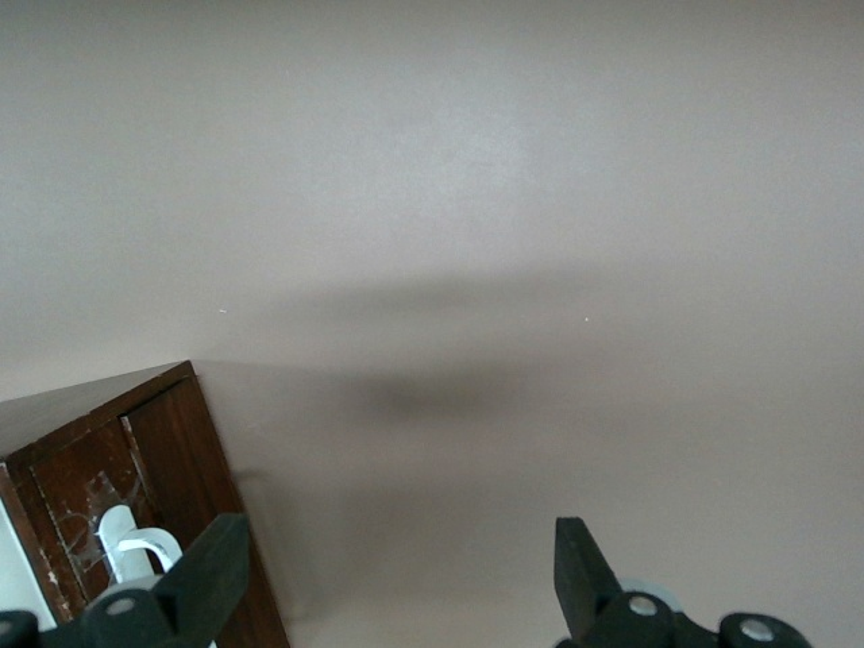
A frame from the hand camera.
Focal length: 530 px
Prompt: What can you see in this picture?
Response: Two dark gripper fingers reach in from the bottom edge in front of a plain greyish wall, with a worn dark-brown wooden piece bearing a white hook-like handle at the lower left.

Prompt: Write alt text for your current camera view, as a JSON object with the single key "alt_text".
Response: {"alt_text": "Tilted view of a plain grey-beige wall with soft shadows, a dark wooden panelled piece with a white fitting at lower left, and black gripper fingers along the bottom edge."}

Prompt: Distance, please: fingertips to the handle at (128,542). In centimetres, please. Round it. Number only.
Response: 28

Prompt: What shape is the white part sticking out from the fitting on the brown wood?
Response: It is curved, like a hook or a bent lever.

